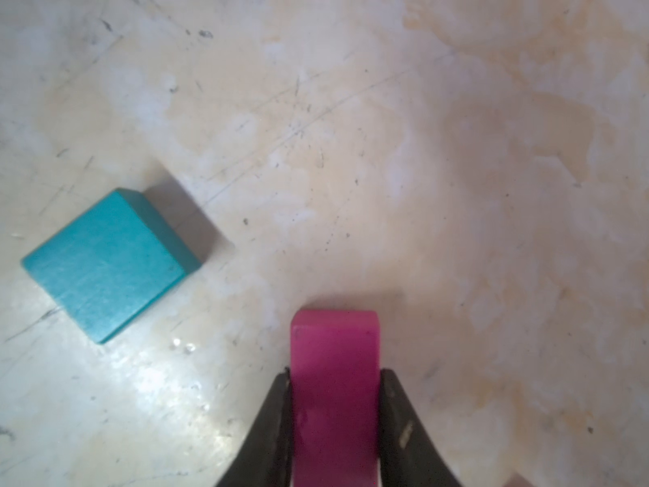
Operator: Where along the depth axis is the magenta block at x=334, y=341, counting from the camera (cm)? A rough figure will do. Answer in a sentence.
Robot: Looking through the camera, the magenta block at x=334, y=341 is about 9cm away.
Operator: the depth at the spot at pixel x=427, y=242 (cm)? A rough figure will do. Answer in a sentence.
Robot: From where the picture was taken, the spot at pixel x=427, y=242 is about 11cm away.
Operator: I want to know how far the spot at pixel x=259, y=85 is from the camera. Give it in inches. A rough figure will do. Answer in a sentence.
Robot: From the viewpoint of this photo, the spot at pixel x=259, y=85 is 4in away.
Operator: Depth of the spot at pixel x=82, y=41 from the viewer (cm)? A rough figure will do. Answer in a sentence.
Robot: The camera is separated from the spot at pixel x=82, y=41 by 9cm.
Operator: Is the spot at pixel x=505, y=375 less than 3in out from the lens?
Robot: no
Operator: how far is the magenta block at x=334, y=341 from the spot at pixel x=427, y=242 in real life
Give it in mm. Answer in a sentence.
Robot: The 3D distance between the spot at pixel x=427, y=242 and the magenta block at x=334, y=341 comes to 52mm.
